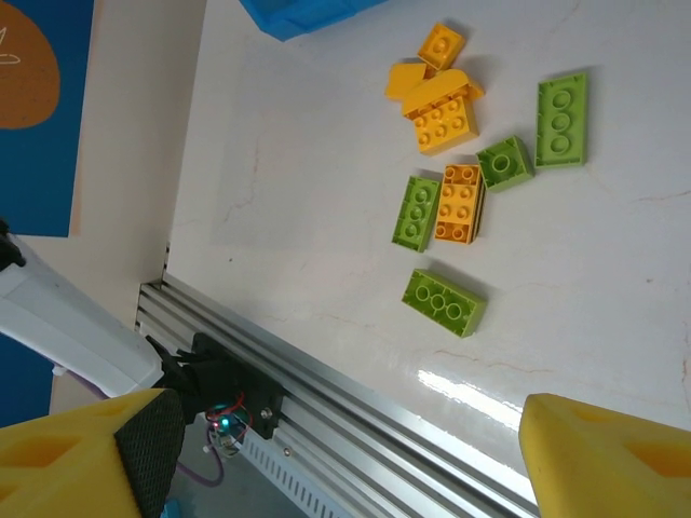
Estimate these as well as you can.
Input: Quick one: depth of the spot at (462,226)?
Output: Approximately 34.3 cm.
Input: Please tell me whether the spot at (574,60) or the white tabletop seen at (293,216) is farther from the camera.
Output: The white tabletop seen at (293,216).
Input: Camera distance of the aluminium rail seen at (325,400)?
Output: Approximately 47.0 cm.
Input: How far is the spot at (260,225) from me, looking through this camera?
Output: Approximately 54.3 cm.
Input: Hey, which is nearer the camera, the spot at (308,246) or the spot at (189,87)?
Output: The spot at (308,246).
Input: How far are the spot at (308,246) and the spot at (462,226) from each other?
Output: Approximately 19.8 cm.
Input: Work out how far the spot at (140,398) is from the camera's viewpoint.
Output: Approximately 8.4 cm.
